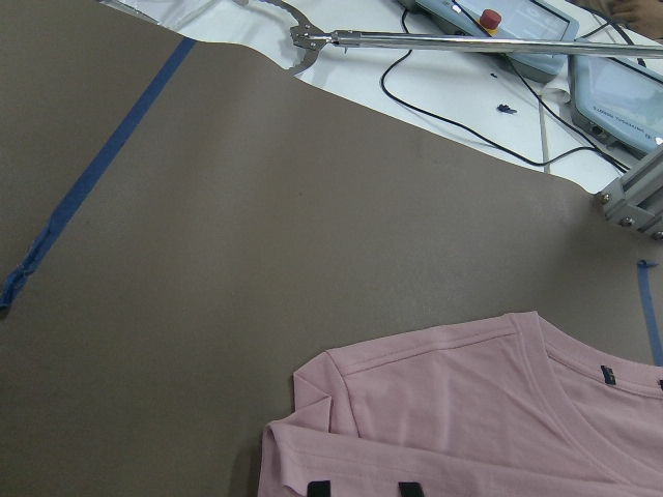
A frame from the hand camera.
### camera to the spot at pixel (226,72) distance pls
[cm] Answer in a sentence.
It's about 37.1 cm away.

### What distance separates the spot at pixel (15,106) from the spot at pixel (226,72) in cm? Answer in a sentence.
They're about 14.5 cm apart.

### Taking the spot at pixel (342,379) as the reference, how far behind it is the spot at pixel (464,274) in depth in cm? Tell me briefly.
Estimated 6.9 cm.

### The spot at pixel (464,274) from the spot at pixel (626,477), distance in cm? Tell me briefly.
About 15.0 cm apart.

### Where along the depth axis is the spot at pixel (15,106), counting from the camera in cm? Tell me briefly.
About 29.7 cm from the camera.

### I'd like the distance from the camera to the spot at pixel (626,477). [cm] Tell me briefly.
Somewhere near 27.9 cm.

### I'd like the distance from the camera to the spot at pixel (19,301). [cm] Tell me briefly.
23.5 cm, roughly.

